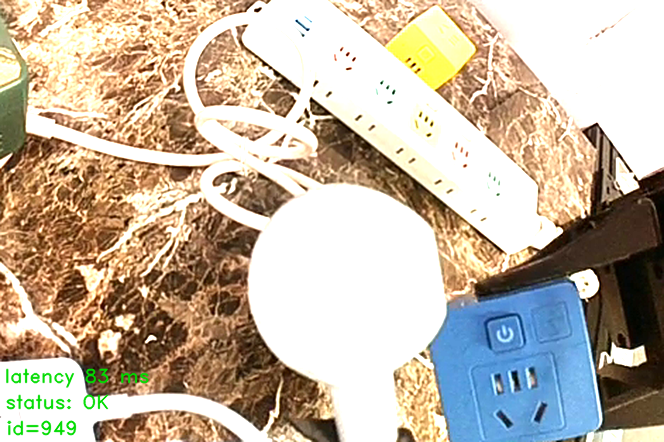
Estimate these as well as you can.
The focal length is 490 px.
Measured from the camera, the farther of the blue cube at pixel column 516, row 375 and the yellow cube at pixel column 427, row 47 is the yellow cube.
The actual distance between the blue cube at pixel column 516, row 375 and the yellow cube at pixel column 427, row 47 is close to 305 millimetres.
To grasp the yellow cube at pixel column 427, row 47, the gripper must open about 59 millimetres.
